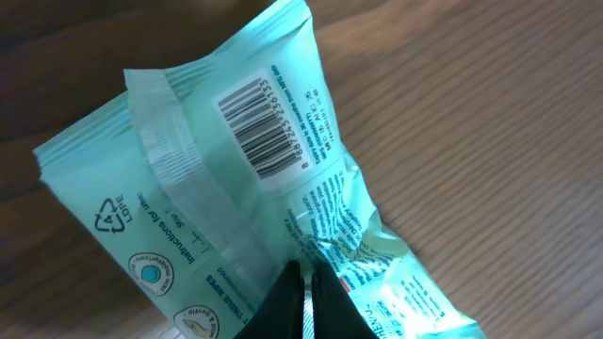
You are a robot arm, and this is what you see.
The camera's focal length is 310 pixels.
Query: For a 7 mm opening, is the barcode narrow enough? Return a boolean.
Result: False
Query: What's your best estimate of how long the barcode is, in millimeters? A rough figure will do. Digits only.
Result: 29
Query: Tell me how far it is between the barcode located at <252, 109> and the pale green packet located at <217, 192>. Give it in millimeters. A rough figure will do. Digits only.
Result: 28
Query: Please tell me the depth of the pale green packet as seen from the camera. Give it in millimeters. A rough figure will do. Digits only.
Result: 96
Query: How far does the barcode lie from the point of view of this shot, in millimeters? A rough figure will do. Digits only.
Result: 94
